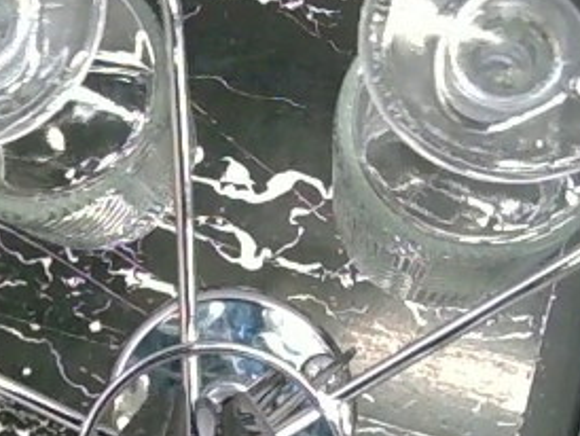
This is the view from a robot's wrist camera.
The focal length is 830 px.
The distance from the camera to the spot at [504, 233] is 7 inches.
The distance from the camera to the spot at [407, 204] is 7 inches.
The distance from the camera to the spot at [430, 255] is 7 inches.
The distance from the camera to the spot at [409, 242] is 7 inches.
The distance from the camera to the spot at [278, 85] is 20 inches.
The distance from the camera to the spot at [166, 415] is 5 inches.
